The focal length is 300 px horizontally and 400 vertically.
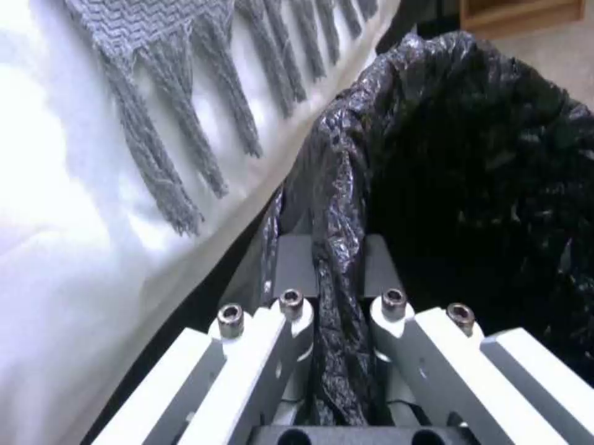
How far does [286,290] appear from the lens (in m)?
0.098

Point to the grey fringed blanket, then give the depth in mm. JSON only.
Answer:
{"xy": [225, 79], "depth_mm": 248}

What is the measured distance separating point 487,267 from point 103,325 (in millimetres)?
256

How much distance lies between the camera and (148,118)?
0.200 metres

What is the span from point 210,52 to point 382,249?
0.196 m

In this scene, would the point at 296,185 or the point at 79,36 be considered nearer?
the point at 296,185

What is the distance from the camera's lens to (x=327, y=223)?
0.106 meters

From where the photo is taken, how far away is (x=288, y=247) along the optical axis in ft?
0.381

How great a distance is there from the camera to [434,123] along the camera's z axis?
0.539ft

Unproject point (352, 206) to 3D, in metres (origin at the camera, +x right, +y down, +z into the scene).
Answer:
(0.019, -0.005, 0.109)

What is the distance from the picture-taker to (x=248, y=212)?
310 mm

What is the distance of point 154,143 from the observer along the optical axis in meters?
0.203

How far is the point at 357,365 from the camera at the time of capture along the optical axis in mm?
91

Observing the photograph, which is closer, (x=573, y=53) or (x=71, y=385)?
(x=71, y=385)

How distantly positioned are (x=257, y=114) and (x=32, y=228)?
173mm

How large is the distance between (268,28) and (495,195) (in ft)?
0.729

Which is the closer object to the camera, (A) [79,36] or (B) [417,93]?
(B) [417,93]

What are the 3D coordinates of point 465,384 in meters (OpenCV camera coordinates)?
(0.036, 0.026, 0.064)

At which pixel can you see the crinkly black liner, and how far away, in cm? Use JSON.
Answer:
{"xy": [337, 297], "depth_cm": 9.8}
